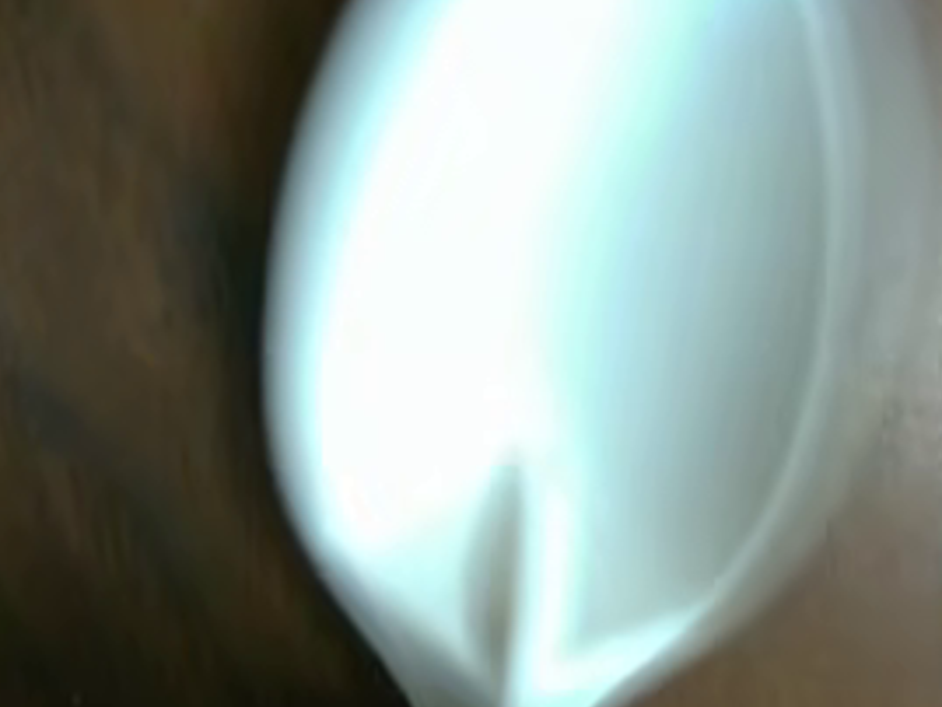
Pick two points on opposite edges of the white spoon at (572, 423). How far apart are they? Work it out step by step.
Actual span: about 4.5 cm
Endpoints: (271, 413), (859, 434)
Apparent span = sqrt((859 - 271)^2 + (434 - 413)^2) = 588 px
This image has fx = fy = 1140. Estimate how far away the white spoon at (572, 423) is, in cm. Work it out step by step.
Distance from the camera = focal length * actual span / apparent span = 1140 * 4.5 / 588 = 8.7 cm
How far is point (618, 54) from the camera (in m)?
0.079
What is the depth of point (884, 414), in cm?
8.8
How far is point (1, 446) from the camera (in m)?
0.085
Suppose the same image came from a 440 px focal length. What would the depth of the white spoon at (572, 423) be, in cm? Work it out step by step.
Distance from the camera = focal length * actual span / apparent span = 440 * 4.5 / 588 = 3.4 cm
